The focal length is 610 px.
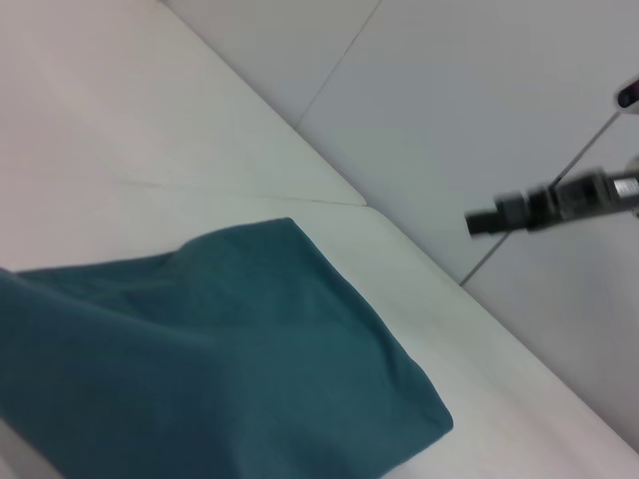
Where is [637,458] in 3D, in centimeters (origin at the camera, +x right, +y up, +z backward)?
(39.7, -26.4, -74.9)

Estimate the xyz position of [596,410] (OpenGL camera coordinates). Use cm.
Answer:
(37.0, -21.9, -80.2)

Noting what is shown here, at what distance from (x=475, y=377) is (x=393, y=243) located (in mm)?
255

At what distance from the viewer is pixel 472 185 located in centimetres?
87.1

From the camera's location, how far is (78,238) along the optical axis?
1.346 feet

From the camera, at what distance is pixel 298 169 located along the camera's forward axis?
845 millimetres

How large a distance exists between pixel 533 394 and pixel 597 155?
1.043 ft

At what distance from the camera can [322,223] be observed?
0.73 m

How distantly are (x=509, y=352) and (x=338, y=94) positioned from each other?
1.545ft

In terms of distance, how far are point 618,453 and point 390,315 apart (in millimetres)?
340

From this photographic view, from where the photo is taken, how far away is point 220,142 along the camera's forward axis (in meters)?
0.73

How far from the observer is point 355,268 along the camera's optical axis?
0.68m

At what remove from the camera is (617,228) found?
0.78 metres

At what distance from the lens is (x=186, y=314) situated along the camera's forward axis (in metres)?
0.41

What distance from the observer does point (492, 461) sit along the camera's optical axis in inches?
20.23

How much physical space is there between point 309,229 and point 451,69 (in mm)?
362

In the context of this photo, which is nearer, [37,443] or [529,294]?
[37,443]

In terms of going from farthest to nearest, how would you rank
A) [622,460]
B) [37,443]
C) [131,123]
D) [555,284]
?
[555,284]
[622,460]
[131,123]
[37,443]

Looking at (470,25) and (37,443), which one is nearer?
(37,443)

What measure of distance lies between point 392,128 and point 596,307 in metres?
0.38

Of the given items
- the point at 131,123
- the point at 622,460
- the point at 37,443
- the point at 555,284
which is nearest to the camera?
the point at 37,443

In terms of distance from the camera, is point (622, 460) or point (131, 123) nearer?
point (131, 123)

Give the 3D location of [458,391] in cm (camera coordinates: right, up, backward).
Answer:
(14.0, -14.2, -58.6)
